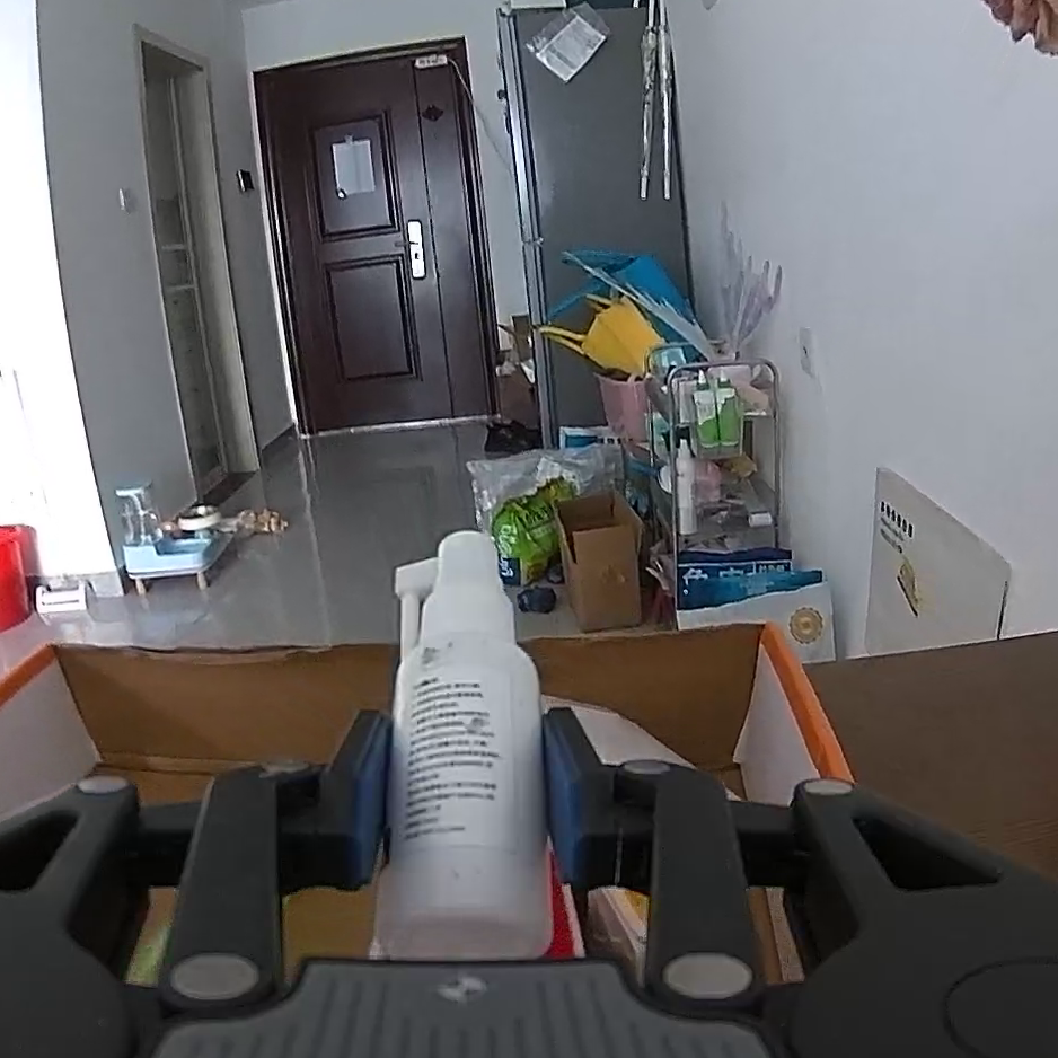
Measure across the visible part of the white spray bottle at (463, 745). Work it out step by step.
Actual size ≈ 2.2 cm
Edges: (393, 745), (540, 745)
Size in the image = 540 − 393 = 147 px
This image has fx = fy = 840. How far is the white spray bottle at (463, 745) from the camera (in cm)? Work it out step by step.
Depth = focal length × actual size ÷ size in the image = 840 × 2.2 ÷ 147 = 12.6 cm
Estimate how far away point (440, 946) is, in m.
0.101
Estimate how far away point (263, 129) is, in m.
4.096
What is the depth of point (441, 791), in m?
0.113
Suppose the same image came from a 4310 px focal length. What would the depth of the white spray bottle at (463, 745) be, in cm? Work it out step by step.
Depth = focal length × actual size ÷ size in the image = 4310 × 2.2 ÷ 147 = 64.5 cm
